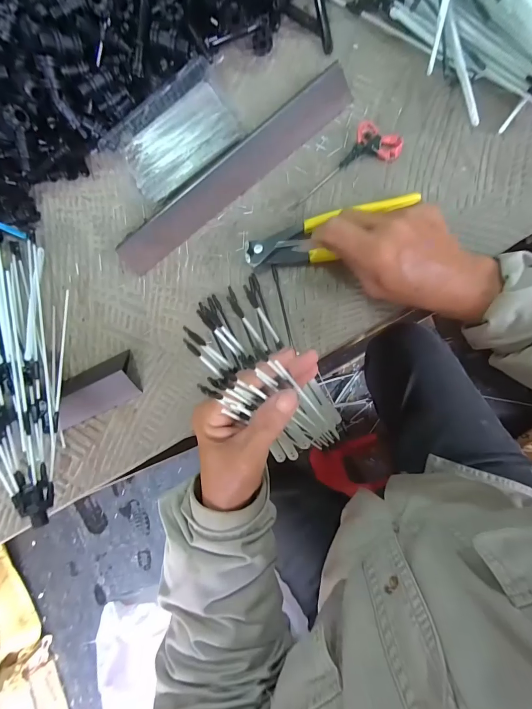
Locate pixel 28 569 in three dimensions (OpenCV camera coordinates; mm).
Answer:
(-944, 853, 1329)

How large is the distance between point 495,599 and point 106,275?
42.7 cm

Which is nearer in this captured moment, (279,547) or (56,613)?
(279,547)

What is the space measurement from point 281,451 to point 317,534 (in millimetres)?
172

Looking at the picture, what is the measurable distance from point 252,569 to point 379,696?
10.8 centimetres

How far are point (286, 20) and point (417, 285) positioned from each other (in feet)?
1.135

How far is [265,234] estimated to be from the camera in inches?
13.28

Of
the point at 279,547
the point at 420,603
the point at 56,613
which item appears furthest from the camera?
the point at 56,613

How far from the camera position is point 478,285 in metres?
0.249

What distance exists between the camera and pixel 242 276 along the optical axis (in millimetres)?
339

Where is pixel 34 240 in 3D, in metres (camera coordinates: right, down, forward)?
(-0.273, -0.134, 0.395)

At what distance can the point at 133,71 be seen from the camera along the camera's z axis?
0.362 m

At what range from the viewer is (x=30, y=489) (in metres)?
0.283

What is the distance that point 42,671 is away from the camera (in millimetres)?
1203

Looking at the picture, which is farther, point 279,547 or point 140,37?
point 279,547

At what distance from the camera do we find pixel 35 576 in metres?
1.331

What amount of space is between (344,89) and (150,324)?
12.14 inches

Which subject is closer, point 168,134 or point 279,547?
point 168,134

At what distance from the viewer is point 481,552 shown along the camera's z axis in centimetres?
20.2

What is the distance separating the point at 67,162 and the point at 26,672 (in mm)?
1653

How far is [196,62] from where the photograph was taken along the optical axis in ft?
1.165

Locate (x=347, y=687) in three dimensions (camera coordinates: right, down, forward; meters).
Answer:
(0.044, 0.180, 0.181)

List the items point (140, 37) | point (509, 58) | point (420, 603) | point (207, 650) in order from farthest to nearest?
point (140, 37) > point (509, 58) > point (207, 650) > point (420, 603)
